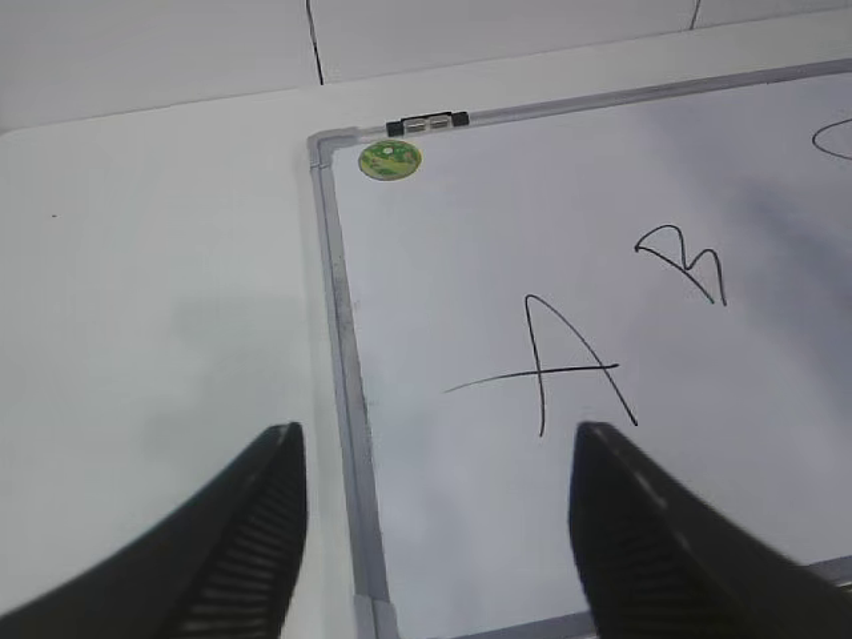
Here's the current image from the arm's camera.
viewer distance to the green sticker: 56.8 cm
farther item, the board vs the grey frame strip at (374, 609): the board
width of the green sticker in scene: 5.3 cm
estimated 3D distance, the green sticker at (386, 160) to the board at (629, 260): 22.2 cm
